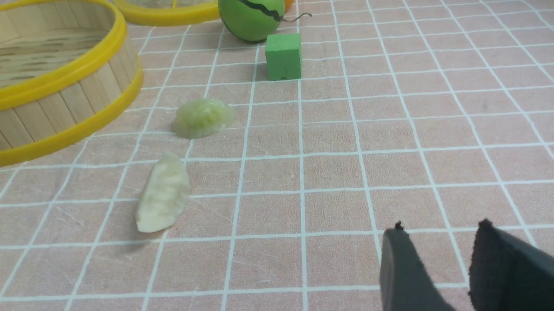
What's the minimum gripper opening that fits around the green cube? 3.5 centimetres
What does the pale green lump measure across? 3.3 centimetres
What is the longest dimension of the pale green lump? 5.9 centimetres
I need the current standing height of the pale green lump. 2.1 centimetres
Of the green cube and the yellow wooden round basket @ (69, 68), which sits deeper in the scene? the green cube
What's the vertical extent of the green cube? 3.4 centimetres
